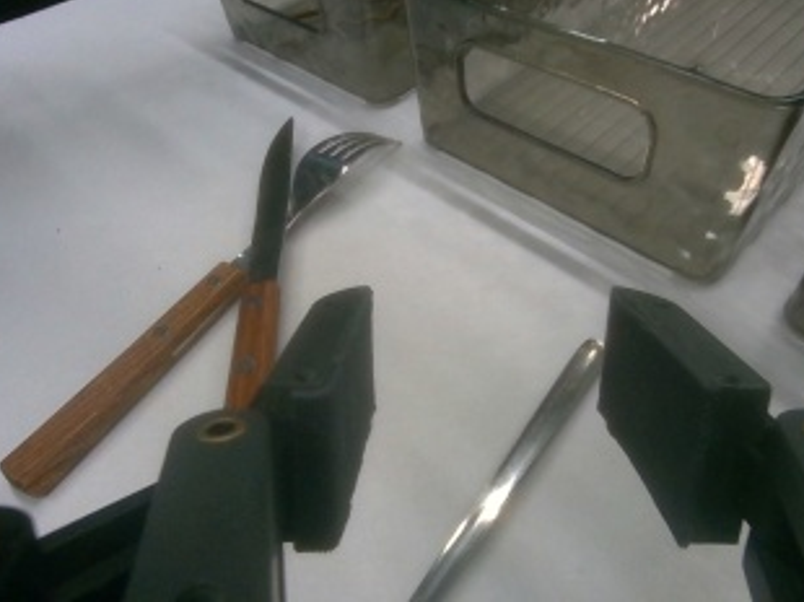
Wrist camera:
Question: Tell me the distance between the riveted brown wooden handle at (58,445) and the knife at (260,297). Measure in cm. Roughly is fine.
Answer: 8

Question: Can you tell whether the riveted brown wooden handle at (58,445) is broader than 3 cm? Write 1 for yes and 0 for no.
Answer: 0

